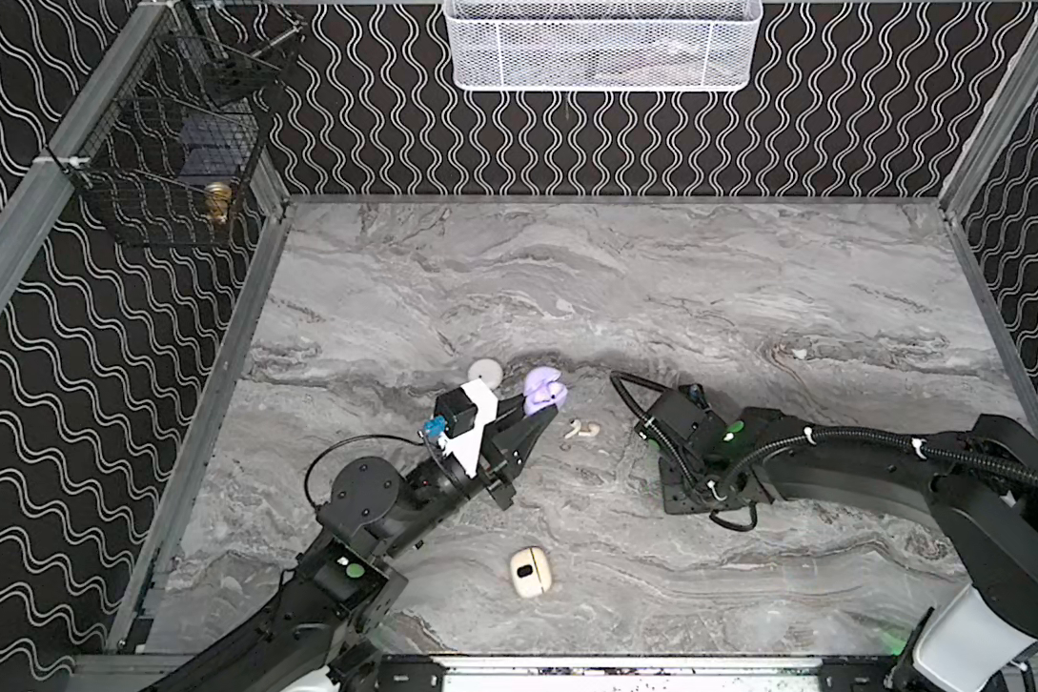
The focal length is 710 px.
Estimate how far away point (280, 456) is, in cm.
93.9
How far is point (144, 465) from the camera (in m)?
0.913
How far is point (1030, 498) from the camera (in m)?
0.505
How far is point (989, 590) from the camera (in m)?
0.482
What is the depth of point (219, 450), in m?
0.946
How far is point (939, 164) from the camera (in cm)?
120.9
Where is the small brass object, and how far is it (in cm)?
(215, 193), 83.2 cm
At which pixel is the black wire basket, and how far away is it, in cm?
(177, 128), 94.6 cm
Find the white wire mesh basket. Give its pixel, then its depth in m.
(578, 30), 1.039 m
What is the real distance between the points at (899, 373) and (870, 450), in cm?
52.1
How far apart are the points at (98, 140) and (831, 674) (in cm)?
97.2
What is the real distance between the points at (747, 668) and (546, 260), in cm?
63.0
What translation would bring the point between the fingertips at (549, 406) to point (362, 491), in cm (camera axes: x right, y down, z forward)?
-14.9, 4.5, -13.5
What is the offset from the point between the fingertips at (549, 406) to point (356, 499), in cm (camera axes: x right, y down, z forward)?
-15.3, 5.1, -13.8
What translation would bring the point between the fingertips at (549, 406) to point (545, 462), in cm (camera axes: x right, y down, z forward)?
-1.4, 11.2, 20.8
